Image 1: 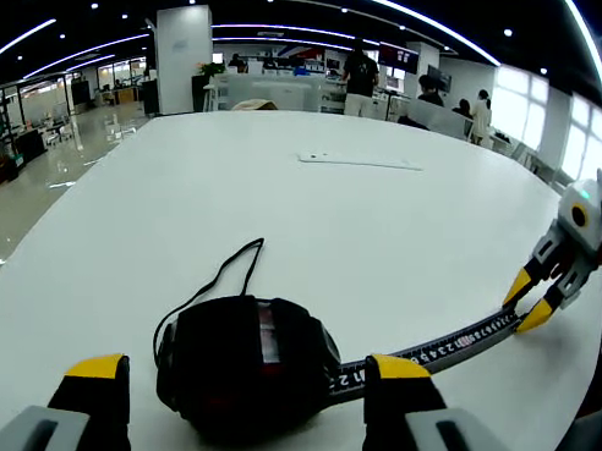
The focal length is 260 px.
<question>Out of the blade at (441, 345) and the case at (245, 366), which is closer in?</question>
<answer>the case</answer>
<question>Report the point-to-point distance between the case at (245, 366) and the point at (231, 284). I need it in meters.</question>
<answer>approx. 0.140 metres</answer>
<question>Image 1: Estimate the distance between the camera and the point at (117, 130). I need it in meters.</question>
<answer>approx. 3.493 metres</answer>
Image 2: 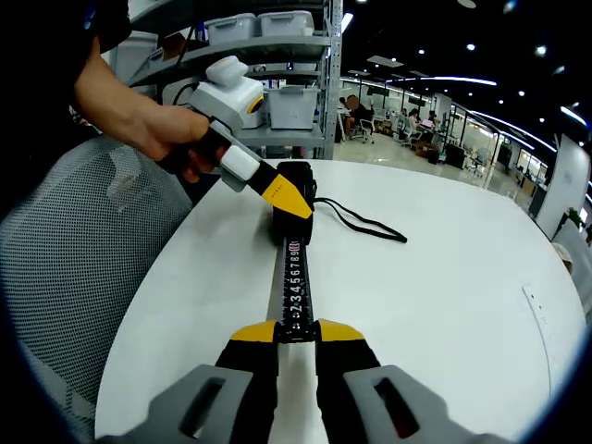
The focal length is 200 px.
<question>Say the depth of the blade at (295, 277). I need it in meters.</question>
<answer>approx. 0.151 metres</answer>
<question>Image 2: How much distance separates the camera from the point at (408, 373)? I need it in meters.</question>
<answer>approx. 0.113 metres</answer>
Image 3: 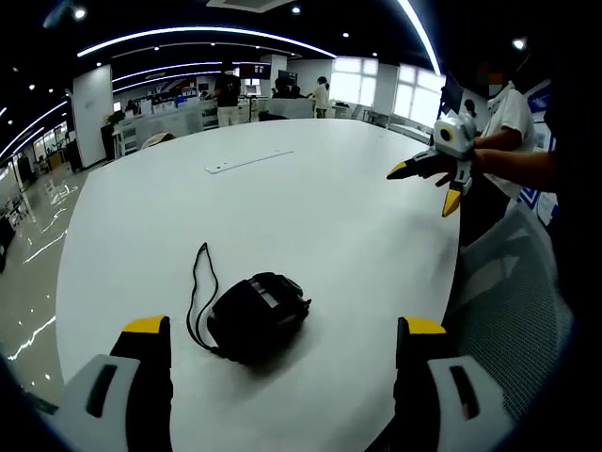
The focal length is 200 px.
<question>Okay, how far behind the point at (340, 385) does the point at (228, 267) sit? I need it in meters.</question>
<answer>approx. 0.108 metres</answer>
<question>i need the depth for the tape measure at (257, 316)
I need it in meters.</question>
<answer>approx. 0.134 metres</answer>
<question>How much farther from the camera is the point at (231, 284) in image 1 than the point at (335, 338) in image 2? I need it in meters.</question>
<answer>0.132 metres</answer>
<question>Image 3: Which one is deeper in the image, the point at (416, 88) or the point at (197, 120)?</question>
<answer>the point at (416, 88)</answer>
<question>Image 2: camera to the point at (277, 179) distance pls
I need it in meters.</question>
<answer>approx. 0.181 metres</answer>
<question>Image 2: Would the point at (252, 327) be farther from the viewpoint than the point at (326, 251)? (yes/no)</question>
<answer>no</answer>
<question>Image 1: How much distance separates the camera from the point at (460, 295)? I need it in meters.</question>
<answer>approx. 0.233 metres</answer>
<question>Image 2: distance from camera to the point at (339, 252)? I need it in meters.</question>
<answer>approx. 0.230 metres</answer>
